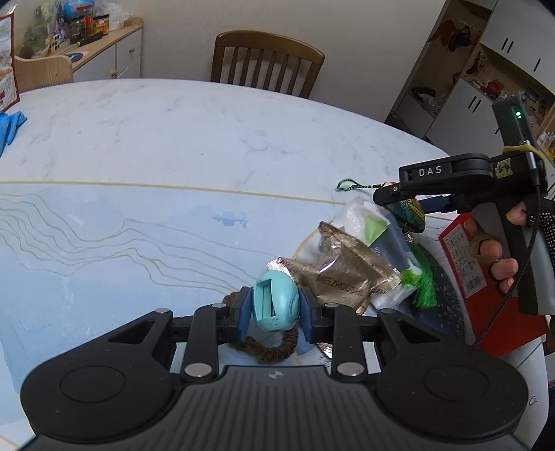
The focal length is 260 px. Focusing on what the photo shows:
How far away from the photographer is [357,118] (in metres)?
0.508

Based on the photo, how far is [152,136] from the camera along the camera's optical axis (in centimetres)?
30.7

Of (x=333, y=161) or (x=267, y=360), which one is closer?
(x=267, y=360)

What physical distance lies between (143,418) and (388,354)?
0.074 m

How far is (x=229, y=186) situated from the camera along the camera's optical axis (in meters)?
0.286

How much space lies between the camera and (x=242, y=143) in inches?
13.37

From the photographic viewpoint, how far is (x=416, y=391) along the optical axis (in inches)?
1.84

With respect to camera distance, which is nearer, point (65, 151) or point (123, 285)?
point (123, 285)

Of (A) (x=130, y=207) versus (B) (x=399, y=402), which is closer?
(B) (x=399, y=402)

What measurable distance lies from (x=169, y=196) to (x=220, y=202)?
0.181 feet

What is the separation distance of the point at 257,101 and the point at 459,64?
9.344 feet

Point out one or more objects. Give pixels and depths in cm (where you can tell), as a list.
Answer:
- brown hair tie (274,350)
- gold snack packet (350,274): 20.5 cm

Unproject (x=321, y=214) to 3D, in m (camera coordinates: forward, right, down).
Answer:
(0.296, 0.054, -0.019)

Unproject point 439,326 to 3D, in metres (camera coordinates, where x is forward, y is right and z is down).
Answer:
(0.241, 0.190, 0.109)

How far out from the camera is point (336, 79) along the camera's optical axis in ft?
3.448

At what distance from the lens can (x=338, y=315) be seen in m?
0.093

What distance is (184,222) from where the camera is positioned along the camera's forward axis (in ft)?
0.793

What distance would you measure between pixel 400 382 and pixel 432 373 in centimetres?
1.0
